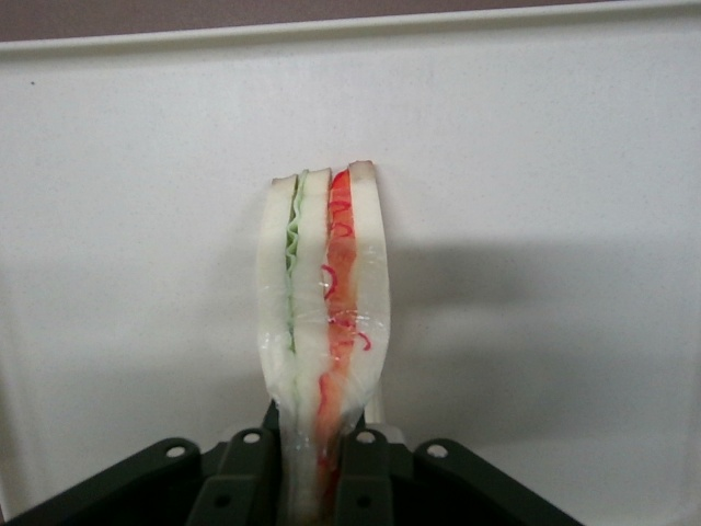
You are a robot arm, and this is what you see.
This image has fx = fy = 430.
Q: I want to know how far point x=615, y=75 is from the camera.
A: About 18.4cm
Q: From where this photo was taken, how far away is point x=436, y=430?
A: About 22.1cm
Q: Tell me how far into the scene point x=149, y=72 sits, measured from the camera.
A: About 18.8cm
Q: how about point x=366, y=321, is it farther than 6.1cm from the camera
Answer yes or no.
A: Yes
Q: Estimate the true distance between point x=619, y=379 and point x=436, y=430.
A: About 9.6cm
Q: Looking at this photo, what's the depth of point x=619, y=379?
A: About 21.3cm
